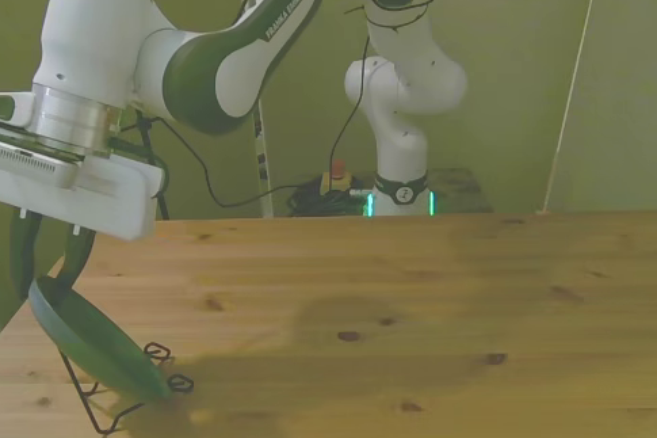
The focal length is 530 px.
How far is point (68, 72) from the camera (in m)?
0.492
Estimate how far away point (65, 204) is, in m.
0.535
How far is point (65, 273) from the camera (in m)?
0.554
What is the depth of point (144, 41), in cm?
54.9
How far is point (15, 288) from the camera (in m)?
0.563
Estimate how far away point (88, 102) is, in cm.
50.1
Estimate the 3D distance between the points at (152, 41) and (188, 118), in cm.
9.6
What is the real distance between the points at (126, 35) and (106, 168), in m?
0.128
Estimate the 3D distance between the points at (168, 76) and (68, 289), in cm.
25.0
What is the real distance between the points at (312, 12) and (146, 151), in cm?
25.5
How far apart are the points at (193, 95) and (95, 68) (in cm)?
9.3
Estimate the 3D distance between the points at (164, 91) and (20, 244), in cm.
22.1
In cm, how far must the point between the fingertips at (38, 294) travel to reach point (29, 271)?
2.9
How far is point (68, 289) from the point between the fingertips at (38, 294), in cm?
3.5
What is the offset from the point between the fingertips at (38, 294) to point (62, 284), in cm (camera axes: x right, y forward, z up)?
3.5, -1.7, 1.3
